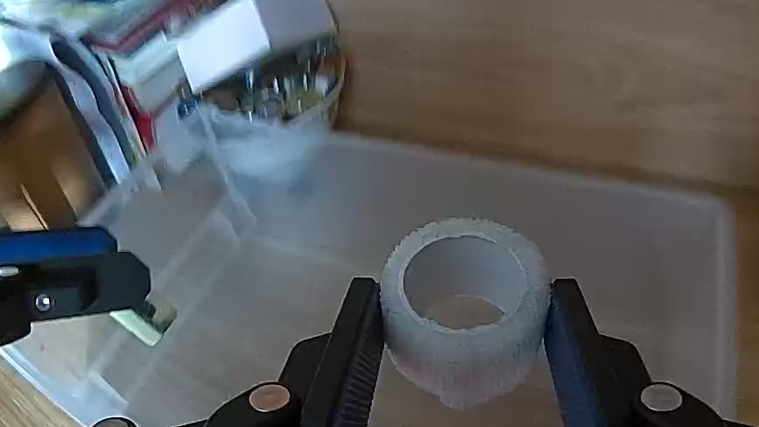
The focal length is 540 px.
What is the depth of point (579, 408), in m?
0.082
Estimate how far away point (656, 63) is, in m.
0.279
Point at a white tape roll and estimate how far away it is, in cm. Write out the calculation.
Pixel: (447, 268)
Edges: (465, 219), (465, 407)
Span in pixels = 407 - 219 = 188 px
Real span: about 4.5 cm
Distance = focal length * real span / span in pixels = 540 * 4.5 / 188 = 12.9 cm
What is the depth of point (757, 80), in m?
0.261
